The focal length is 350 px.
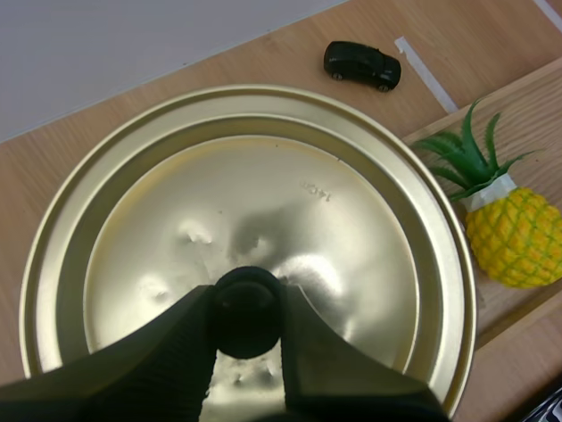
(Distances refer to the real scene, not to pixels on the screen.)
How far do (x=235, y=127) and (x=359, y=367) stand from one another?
0.122 metres

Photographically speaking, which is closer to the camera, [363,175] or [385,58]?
[363,175]

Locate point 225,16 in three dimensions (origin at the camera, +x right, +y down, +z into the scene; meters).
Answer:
(-0.049, -0.173, 0.306)

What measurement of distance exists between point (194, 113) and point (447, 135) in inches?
7.86

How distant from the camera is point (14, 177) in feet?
0.851

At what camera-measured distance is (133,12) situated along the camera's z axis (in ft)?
0.993

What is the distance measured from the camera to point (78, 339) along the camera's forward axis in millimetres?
147

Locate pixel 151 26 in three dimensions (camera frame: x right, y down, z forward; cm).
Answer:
(-11.3, -16.0, 30.0)

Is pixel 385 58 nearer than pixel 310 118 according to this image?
No

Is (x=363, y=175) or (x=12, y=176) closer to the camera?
(x=363, y=175)

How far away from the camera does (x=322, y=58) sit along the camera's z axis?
31.0cm

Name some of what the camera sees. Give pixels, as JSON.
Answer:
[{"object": "lid", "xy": [252, 230]}]

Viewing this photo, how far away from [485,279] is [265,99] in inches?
8.54

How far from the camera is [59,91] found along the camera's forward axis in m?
0.277

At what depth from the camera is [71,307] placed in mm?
147

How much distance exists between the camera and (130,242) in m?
0.156

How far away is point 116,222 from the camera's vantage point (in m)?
0.156

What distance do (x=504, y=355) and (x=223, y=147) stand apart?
0.253 m
